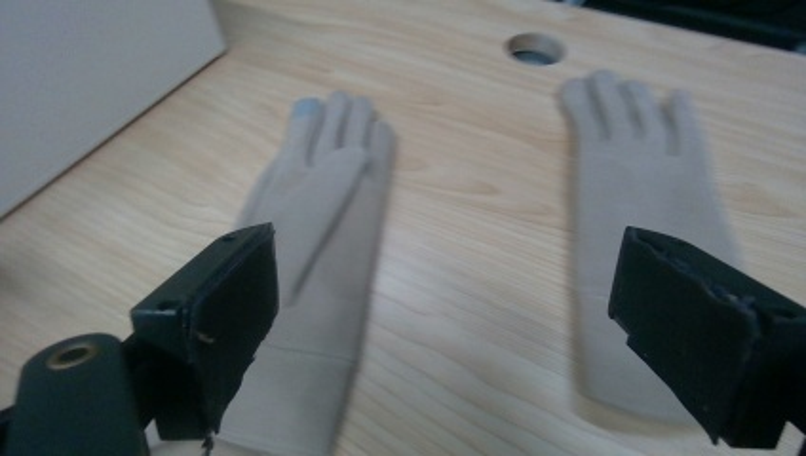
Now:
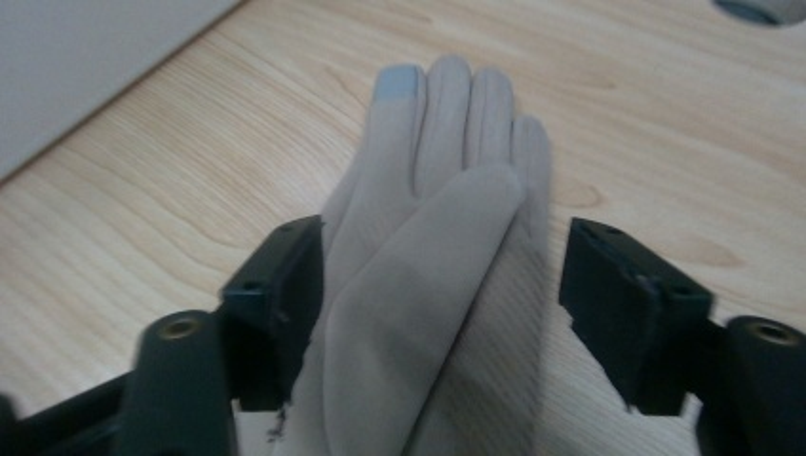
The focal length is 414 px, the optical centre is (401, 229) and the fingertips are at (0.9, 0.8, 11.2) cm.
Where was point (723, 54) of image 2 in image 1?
[509, 82]
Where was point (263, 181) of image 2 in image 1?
[222, 170]
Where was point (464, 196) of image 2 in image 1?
[333, 163]
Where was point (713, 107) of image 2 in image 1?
[499, 112]
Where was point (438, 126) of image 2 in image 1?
[328, 131]
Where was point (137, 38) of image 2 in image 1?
[137, 92]
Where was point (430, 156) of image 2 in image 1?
[320, 146]
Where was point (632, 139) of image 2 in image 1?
[447, 132]
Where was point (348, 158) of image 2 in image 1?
[274, 153]
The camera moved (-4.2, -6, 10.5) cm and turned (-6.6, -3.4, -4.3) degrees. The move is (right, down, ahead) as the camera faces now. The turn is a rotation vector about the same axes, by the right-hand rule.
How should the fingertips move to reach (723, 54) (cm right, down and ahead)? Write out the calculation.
Same point in image 1: (509, 82)
Lens distortion: small
With the camera's turn undone = (509, 82) rotated by (6.6, 3.4, 4.3) degrees = (555, 33)
Shift in x = 555 − 723 = -168 px
Pixels from centre = 555 − 401 = 154 px
Depth = (focal length × move right − pixels from centre × move ahead) ÷ shift = (414 × (-4.2) − 154 × 10.5) ÷ (-168) = (-1738.8 − 1617) ÷ (-168) = -3355.8 ÷ (-168) = 20.0 cm
Right of the camera ≈ 15.7 cm
Down from the camera ≈ -8.6 cm
From the fingertips = (right, down, depth) − fingertips = (15.7, -8.6, 20.0) − (0.9, 0.8, 11.2) = (14.8, -9.4, 8.8) cm
Would closing now pinch that exact spot? no
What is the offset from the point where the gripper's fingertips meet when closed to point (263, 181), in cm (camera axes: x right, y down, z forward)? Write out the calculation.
Same point in image 1: (222, 170)
Lens distortion: small
With the camera's turn undone = (222, 170) rotated by (6.6, 3.4, 4.3) degrees = (253, 110)
Shift in y = 110 − 181 = -71 px
Pixels from centre = 110 − 229 = -119 px
Depth = (focal length × move down − pixels from centre × move ahead) ÷ shift = (414 × (-6) − (-119) × 10.5) ÷ (-71) = (-2484 − (-1249.5)) ÷ (-71) = -1234.5 ÷ (-71) = 17.4 cm
Right of the camera = (x − centre x) × depth ÷ focal length = (263 − 401) × 17.4 ÷ 414 = -5.8 cm
Down from the camera = (y − centre y) × depth ÷ focal length = (181 − 229) × 17.4 ÷ 414 = -2.0 cm
From the fingertips = (right, down, depth) − fingertips = (-5.8, -2.0, 17.4) − (0.9, 0.8, 11.2) = (-6.7, -2.8, 6.2) cm
Would closing now pinch that exact spot? no
